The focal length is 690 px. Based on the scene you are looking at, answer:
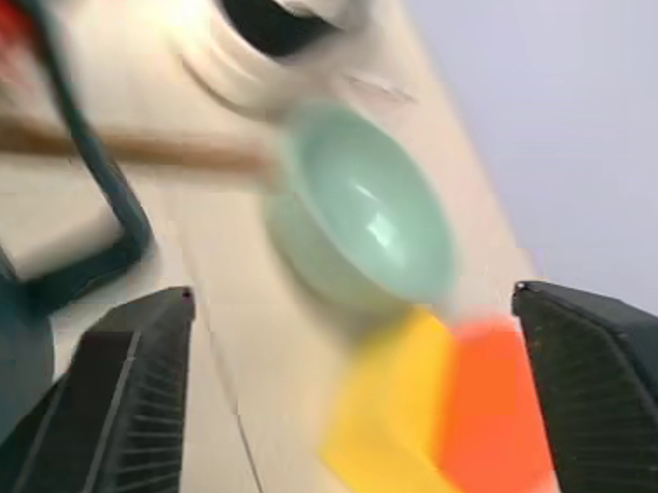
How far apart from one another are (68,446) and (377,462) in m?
0.29

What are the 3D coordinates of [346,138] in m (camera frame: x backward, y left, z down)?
(-0.448, -0.011, -0.070)

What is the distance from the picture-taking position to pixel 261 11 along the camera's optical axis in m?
0.40

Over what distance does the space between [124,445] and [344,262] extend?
30.7 cm

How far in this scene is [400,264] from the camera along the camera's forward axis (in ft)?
1.45

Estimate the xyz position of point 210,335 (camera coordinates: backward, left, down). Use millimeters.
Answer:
(-342, 60, 45)

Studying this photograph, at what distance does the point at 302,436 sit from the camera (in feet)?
1.14

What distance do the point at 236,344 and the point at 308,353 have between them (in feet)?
0.16

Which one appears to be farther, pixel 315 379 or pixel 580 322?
pixel 315 379

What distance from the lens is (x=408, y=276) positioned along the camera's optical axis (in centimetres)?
43.7

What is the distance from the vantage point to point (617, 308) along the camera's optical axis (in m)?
0.09

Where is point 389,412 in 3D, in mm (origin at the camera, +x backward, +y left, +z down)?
(-329, -29, 80)

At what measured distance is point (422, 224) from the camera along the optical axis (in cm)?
46.7

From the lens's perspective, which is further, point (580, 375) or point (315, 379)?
point (315, 379)

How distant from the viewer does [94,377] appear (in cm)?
6.8

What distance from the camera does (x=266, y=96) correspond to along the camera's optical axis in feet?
1.44

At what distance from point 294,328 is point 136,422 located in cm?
32.0

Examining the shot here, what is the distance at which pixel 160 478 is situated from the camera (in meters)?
0.07

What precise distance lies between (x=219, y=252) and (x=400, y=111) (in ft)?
0.98
